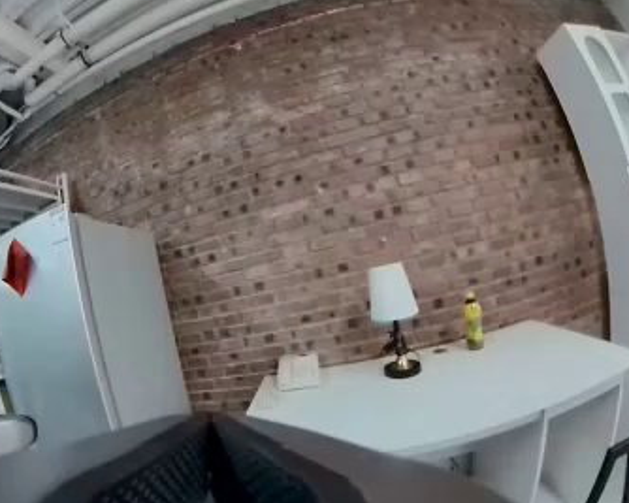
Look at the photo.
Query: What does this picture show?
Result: It shows a room with a brick wall, where a lamp and a yellow bottle stand on a white surface.
Query: Can you tell if the desk seen at (460, 394) is closer to the camera than pixel (430, 117)? Answer in JSON.
Result: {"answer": true}
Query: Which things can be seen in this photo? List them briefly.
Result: Lamp, yellow bottle, white box-like object, white counter, fridge-like cabinet, shelf unit, brick wall, pipes
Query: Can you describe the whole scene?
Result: A white counter with open compartments underneath stands against a brown brick wall, holding a table lamp, a small white box-like object and a yellow bottle. A tall fridge-like cabinet with something red on its front is on the left, and a white shelf unit is on the right. White pipes run along the ceiling, and dark gripper parts show at the bottom edge.
Query: How far into the scene is pixel (287, 95), counting from the camera, in feet? Answer in JSON.
Result: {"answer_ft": 4.2}
Query: What is the depth value of pixel (332, 64), in feet? Answer in JSON.
Result: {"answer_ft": 4.3}
